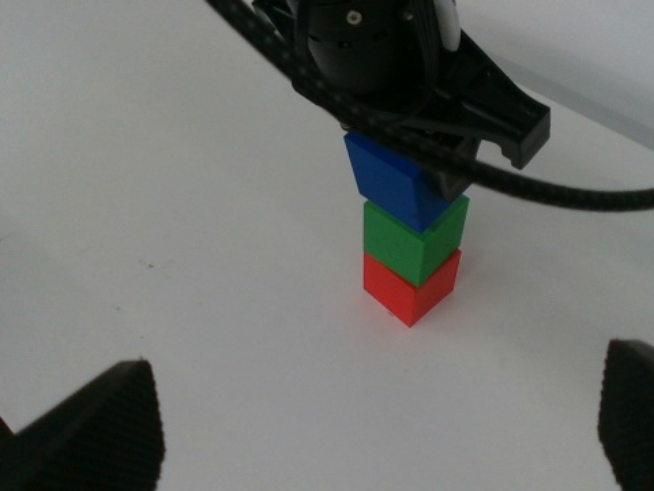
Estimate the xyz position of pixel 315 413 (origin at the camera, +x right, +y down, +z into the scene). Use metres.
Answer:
(-0.008, 0.111, 0.405)

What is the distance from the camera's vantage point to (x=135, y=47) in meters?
0.646

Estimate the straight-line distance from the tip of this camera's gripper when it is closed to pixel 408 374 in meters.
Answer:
0.311

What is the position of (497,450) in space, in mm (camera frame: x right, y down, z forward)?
(109, 130, 388)

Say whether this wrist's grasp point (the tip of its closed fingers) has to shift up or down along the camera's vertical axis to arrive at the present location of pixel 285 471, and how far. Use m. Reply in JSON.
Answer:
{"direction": "down", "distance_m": 0.107}

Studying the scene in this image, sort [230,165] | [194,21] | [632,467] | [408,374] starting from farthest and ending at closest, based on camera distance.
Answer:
[194,21], [230,165], [408,374], [632,467]

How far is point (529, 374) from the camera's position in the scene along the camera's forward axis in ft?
1.376

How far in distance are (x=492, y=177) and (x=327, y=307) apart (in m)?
0.212

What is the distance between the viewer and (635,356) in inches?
4.05

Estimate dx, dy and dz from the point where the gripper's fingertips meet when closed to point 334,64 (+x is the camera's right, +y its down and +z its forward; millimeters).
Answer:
(-8, -108, 140)

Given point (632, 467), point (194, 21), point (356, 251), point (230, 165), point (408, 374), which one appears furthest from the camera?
point (194, 21)

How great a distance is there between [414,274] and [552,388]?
0.124 metres

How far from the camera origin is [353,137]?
1.167 ft

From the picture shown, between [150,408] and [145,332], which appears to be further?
[145,332]

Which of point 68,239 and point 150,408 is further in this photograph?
point 68,239

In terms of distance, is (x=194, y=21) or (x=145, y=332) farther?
(x=194, y=21)

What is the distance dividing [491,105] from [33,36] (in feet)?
1.896

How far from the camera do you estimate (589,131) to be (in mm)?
577

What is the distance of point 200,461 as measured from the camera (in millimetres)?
387

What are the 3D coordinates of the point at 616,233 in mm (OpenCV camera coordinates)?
(236, -9, 497)

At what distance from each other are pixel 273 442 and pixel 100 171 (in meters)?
0.289

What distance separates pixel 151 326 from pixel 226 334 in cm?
5.4

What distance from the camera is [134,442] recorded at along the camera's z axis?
4.33 inches

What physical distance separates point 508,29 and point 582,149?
0.598 ft

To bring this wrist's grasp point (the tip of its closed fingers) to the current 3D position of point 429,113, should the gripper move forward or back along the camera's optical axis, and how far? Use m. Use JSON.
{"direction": "forward", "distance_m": 0.143}

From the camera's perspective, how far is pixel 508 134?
9.78 inches

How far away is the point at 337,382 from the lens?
0.419 meters
